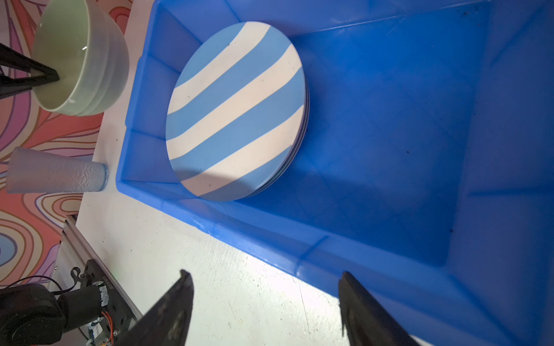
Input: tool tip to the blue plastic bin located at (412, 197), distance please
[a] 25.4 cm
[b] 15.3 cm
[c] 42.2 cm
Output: b
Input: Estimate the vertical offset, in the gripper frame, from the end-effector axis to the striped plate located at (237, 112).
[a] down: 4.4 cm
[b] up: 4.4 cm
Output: b
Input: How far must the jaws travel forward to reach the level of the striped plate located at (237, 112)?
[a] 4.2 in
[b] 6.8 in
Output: b
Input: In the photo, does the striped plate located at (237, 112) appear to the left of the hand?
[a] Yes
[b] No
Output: a
